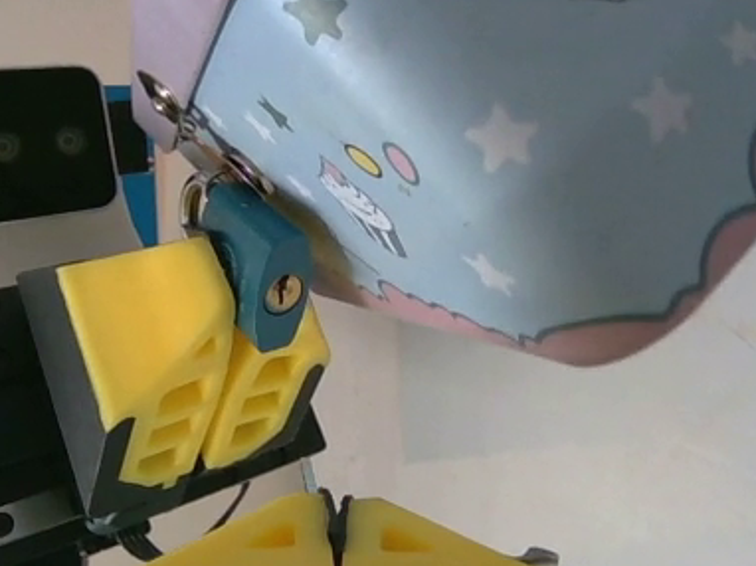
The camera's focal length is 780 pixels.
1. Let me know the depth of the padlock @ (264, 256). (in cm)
13.6
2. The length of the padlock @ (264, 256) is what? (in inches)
1.2
